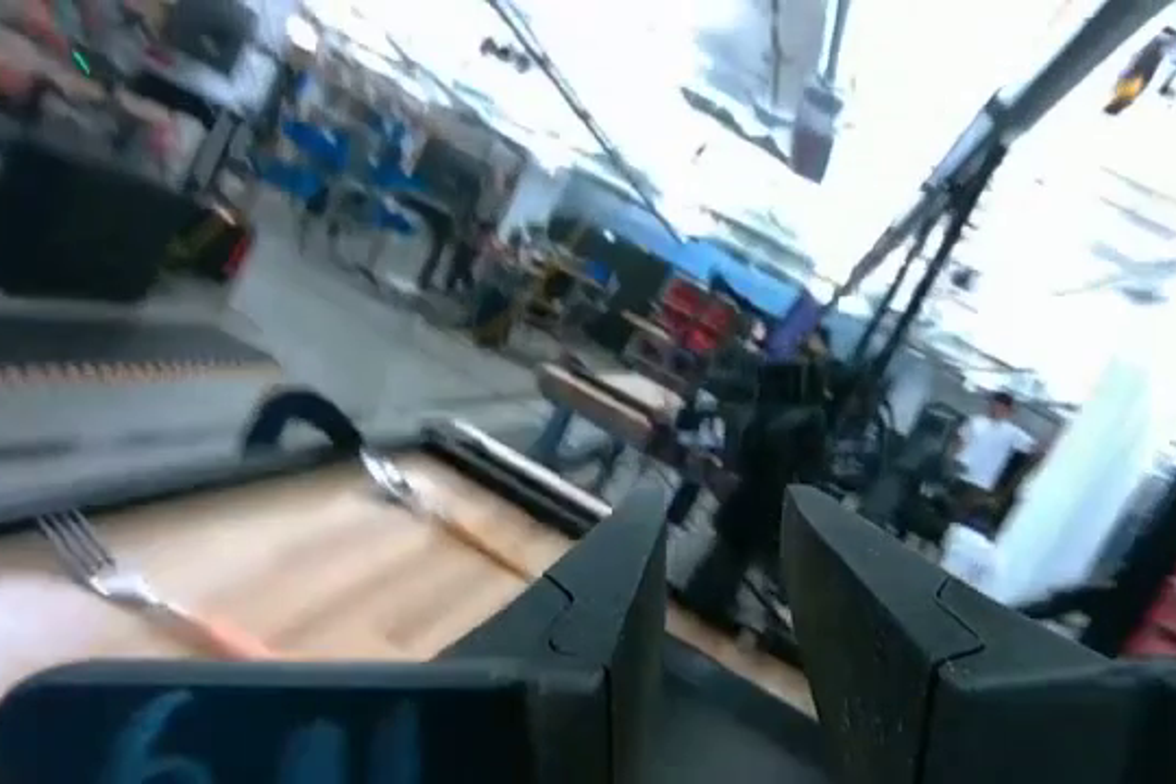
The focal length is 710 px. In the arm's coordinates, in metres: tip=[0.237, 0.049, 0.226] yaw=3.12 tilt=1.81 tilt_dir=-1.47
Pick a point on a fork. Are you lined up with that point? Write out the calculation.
Fork: pixel (99, 571)
Spot straight below the gripper: below the image
Error right in the image ≈ -0.243 m
Error up in the image ≈ 0.263 m
Image right, in the arm's axes = (cos(yaw), sin(yaw)) = (cos(3.12), sin(3.12)) = (-1.000, 0.022)
Image up, in the arm's axes = (-sin(yaw), cos(yaw)) = (-0.022, -1.000)
Move = error right × image right + error up × image up = -0.243 × (-1.000, 0.022) + 0.263 × (-0.022, -1.000) = (0.237, -0.268) m
Target = tip + move = (0.237, 0.049) + (0.237, -0.268) = (0.474, -0.219) m
Distance to move = √(0.237² + (-0.268)²) = 0.358 m
Lined up (within 0.02 m)? 0.358 ≥ 0.02, so no
